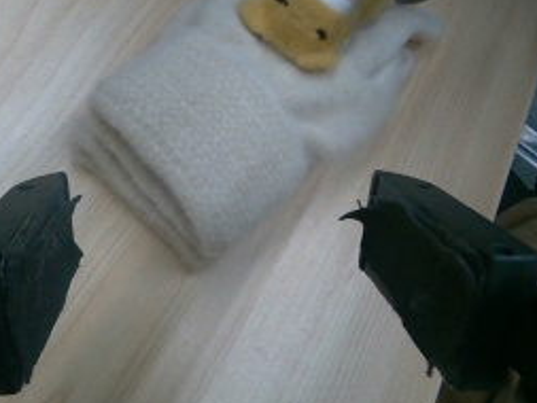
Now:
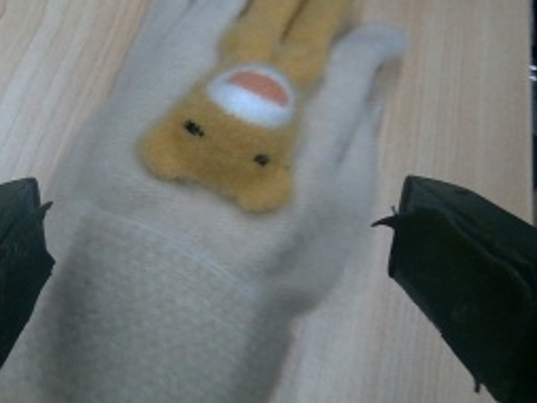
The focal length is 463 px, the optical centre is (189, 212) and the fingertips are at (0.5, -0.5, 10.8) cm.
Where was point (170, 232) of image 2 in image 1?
[247, 62]
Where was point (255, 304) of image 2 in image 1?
[289, 131]
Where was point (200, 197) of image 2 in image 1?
[271, 49]
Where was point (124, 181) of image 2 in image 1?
[224, 21]
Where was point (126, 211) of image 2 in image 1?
[221, 40]
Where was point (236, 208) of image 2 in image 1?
[293, 65]
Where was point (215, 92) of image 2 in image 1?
out of view
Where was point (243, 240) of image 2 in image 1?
[293, 86]
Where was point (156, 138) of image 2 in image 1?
[252, 2]
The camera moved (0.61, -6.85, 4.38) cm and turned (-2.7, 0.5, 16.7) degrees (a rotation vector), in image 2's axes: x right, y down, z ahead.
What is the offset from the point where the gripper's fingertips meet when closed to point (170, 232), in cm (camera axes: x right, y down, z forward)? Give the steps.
In image 1: (247, 62)
Lens distortion: small
Corrected for the turn = (247, 62) rotated by (2.7, -0.5, -16.7) degrees = (194, 28)
Disparity in y = 28 − 232 = -204 px
Pixels from centre = 28 − 212 = -184 px
Depth = (focal length × move down − pixels from centre × move ahead) ÷ disparity = (463 × (-6.85) − (-184) × 4.38) ÷ (-204) = (-3171.55 − (-805.92)) ÷ (-204) = -2365.63 ÷ (-204) = 11.6 cm
Right of the camera = (x − centre x) × depth ÷ focal length = (170 − 189) × 11.6 ÷ 463 = -0.5 cm
Down from the camera = (y − centre y) × depth ÷ focal length = (232 − 212) × 11.6 ÷ 463 = 0.5 cm
From the fingertips = (right, down, depth) − fingertips = (-0.5, 0.5, 11.6) − (0.5, -0.5, 10.8) = (-1.0, 1.0, 0.8) cm
Would closing now pinch that exact spot? maybe
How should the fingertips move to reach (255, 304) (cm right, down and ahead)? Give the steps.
In image 1: (289, 131)
Lens distortion: small
Corrected for the turn = (289, 131) rotated by (2.7, -0.5, -16.7) degrees = (255, 84)
Disparity in y = 84 − 304 = -220 px
Pixels from centre = 84 − 212 = -128 px
Depth = (focal length × move down − pixels from centre × move ahead) ÷ disparity = (463 × (-6.85) − (-128) × 4.38) ÷ (-220) = (-3171.55 − (-560.64)) ÷ (-220) = -2610.91 ÷ (-220) = 11.9 cm
Right of the camera = (x − centre x) × depth ÷ focal length = (255 − 189) × 11.9 ÷ 463 = 1.7 cm
Down from the camera = (y − centre y) × depth ÷ focal length = (304 − 212) × 11.9 ÷ 463 = 2.4 cm
From the fingertips = (right, down, depth) − fingertips = (1.7, 2.4, 11.9) − (0.5, -0.5, 10.8) = (1.2, 2.9, 1.1) cm
Would closing now pinch that exact spot? no
